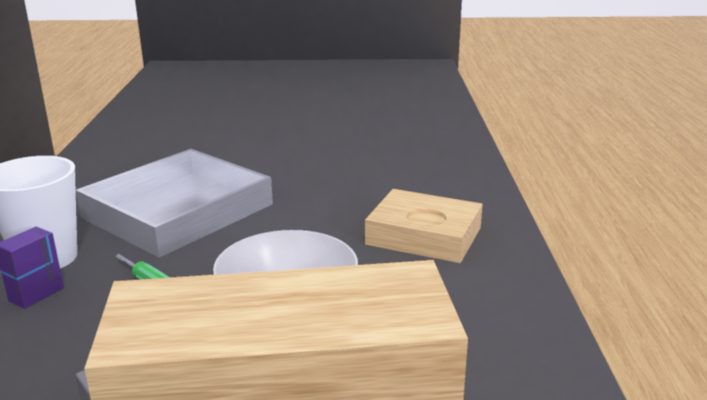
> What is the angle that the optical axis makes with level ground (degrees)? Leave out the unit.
25
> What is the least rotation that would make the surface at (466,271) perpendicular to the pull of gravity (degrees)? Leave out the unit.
0
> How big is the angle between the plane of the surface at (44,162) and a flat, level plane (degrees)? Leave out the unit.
82
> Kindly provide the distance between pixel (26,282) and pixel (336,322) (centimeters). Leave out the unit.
31
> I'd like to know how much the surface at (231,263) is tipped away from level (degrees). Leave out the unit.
66
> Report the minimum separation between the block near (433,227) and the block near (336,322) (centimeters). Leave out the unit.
18
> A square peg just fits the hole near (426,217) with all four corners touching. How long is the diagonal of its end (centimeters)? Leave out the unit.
4
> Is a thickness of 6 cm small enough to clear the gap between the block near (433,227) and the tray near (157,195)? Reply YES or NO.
YES
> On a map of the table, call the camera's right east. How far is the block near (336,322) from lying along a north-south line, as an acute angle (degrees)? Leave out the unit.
83
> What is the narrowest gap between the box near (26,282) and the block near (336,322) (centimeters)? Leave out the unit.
17
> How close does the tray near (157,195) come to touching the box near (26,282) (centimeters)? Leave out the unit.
8
